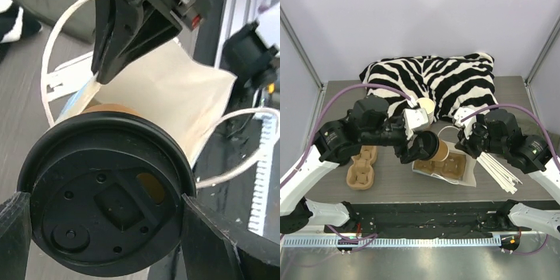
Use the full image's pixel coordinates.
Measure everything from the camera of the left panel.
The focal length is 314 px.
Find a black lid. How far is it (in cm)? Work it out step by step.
Position in the image: (106, 203)
Opposite edges: (78, 271), (131, 115)
Apparent span = sqrt((131 - 78)^2 + (271 - 115)^2) = 165 px
Actual span: about 8.0 cm
Distance from the camera = focal length * actual span / apparent span = 314 * 8.0 / 165 = 15.2 cm
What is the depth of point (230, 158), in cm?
54.6
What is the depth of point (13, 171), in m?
0.539
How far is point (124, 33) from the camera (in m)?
0.209
